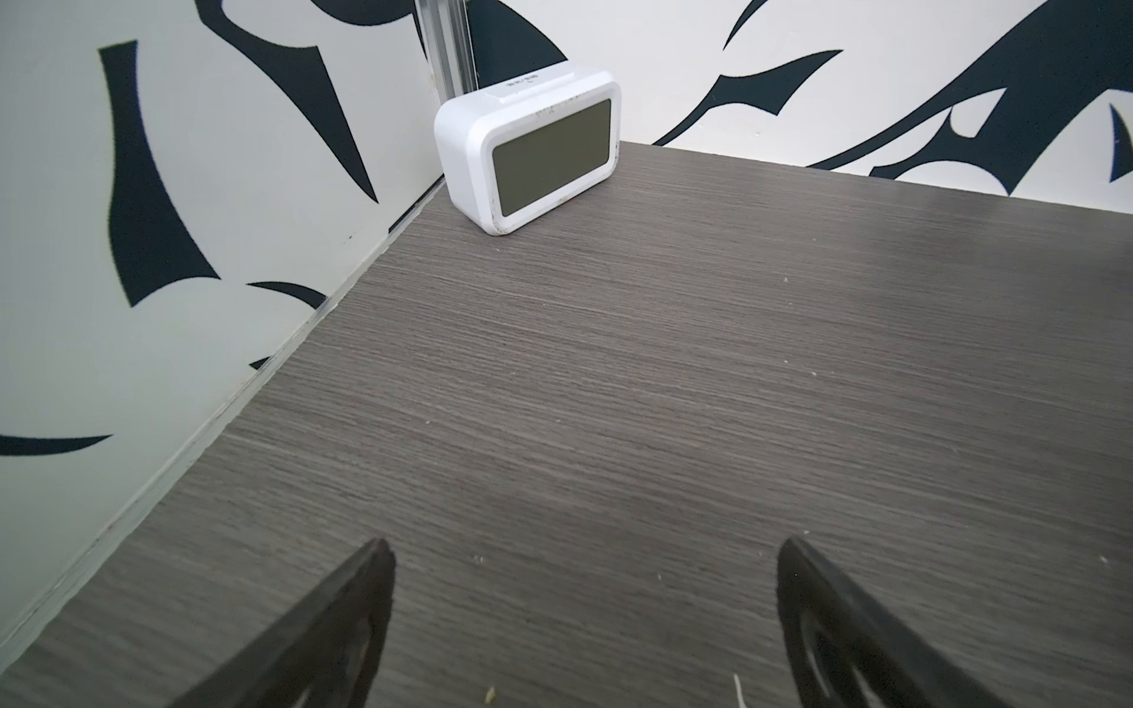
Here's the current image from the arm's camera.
**how big is the digital clock lengthwise
Answer in millimeters. Just the number.**
140

